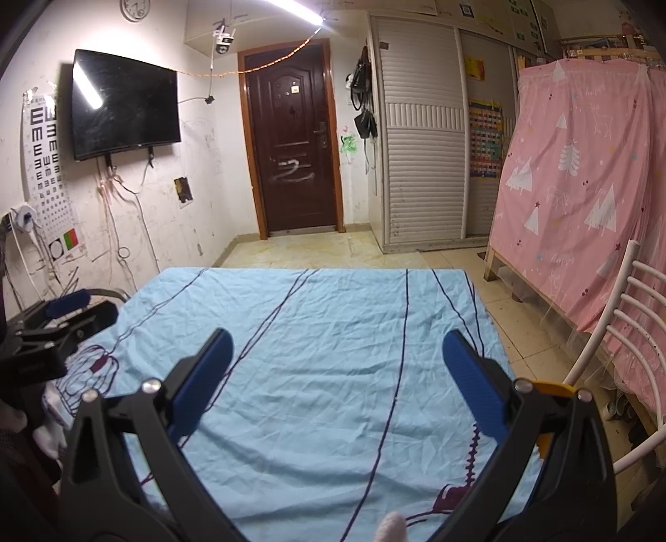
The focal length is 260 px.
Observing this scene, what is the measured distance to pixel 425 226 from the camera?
209.4 centimetres

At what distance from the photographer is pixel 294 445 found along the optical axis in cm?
16.4

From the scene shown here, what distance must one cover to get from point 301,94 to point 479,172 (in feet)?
6.06

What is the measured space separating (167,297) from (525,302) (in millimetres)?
1744

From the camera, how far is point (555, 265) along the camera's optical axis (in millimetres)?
977

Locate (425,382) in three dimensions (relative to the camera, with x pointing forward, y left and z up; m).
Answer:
(0.213, -0.083, -0.113)

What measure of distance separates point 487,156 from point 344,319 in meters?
2.27

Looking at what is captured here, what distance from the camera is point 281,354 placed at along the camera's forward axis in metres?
0.26

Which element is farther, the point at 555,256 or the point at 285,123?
the point at 285,123

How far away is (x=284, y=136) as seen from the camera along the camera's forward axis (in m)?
2.32

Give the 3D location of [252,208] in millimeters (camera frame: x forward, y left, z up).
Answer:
(2596, 904, 583)

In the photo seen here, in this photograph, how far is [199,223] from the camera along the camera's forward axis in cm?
189.7

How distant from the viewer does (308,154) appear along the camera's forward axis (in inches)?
94.80

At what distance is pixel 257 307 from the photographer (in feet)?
1.12

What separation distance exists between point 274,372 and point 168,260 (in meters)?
1.59

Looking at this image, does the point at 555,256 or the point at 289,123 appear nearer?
the point at 555,256

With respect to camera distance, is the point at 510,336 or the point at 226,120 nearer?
the point at 510,336
